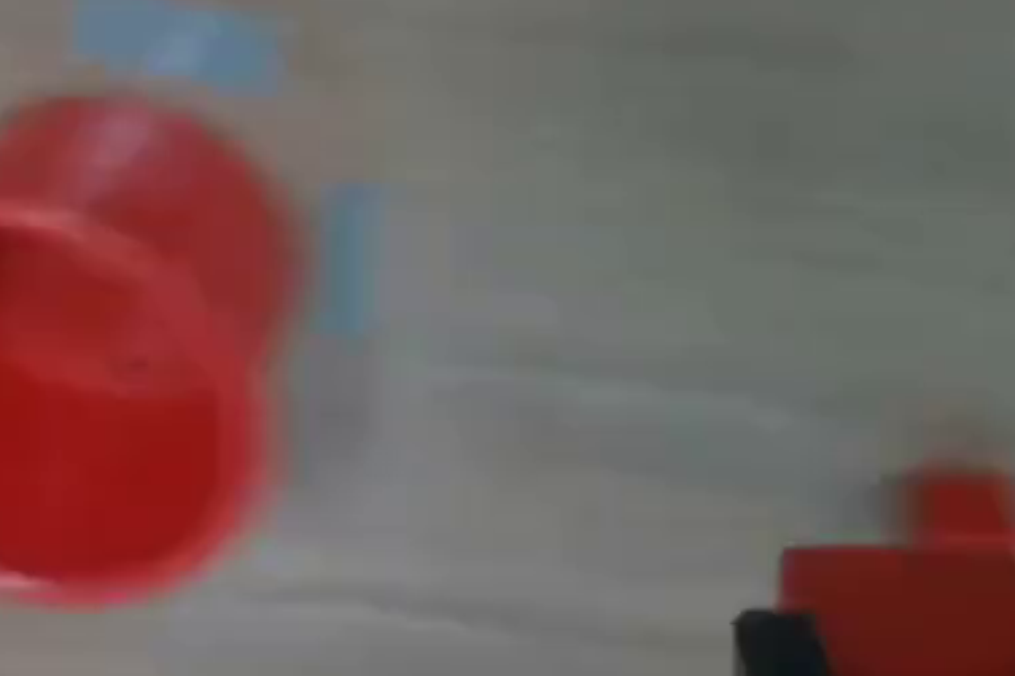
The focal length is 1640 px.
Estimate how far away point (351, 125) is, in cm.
37.4
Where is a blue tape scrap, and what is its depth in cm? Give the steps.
Location: (141, 33)
Endpoints: (74, 21), (280, 62)
Size in the image = √((280 − 74)² + (62 − 21)²) = 210 px
Real size ≈ 4.6 cm
Distance = focal length × real size ÷ size in the image = 1640 × 4.6 ÷ 210 = 35.9 cm
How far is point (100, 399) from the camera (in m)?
0.393
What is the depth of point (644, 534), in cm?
41.9
